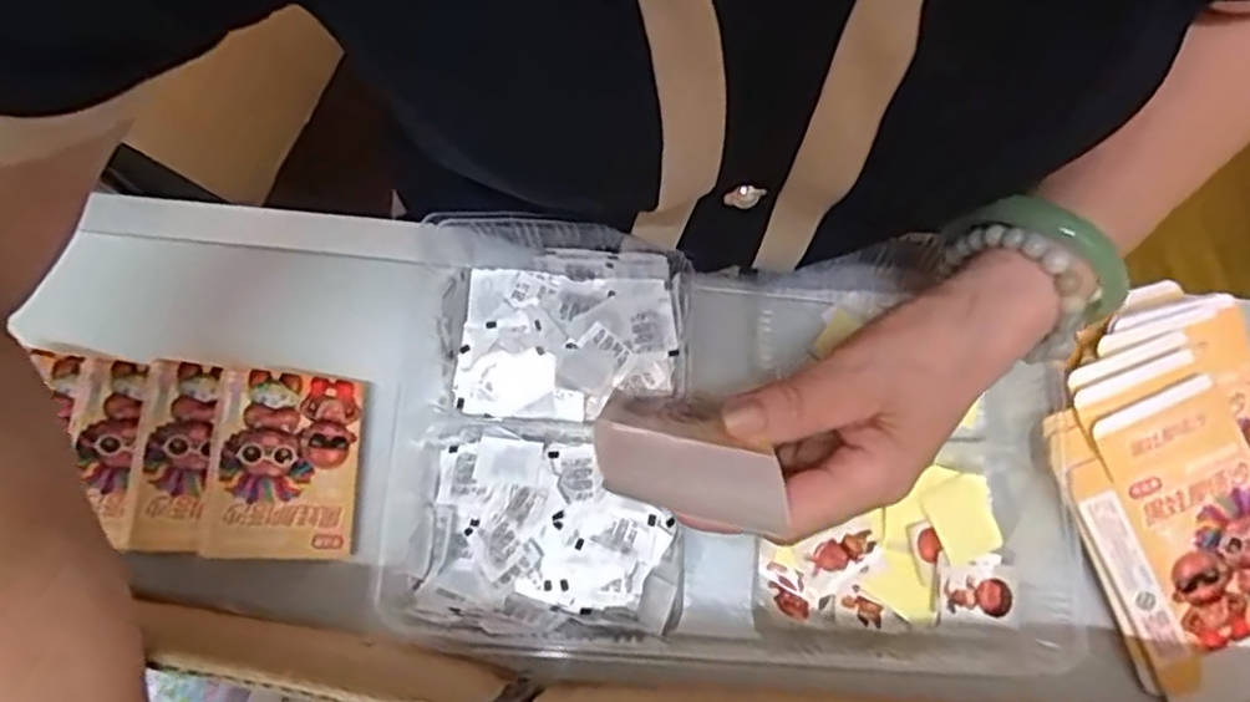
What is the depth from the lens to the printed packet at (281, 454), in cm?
39.0
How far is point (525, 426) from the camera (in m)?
0.371
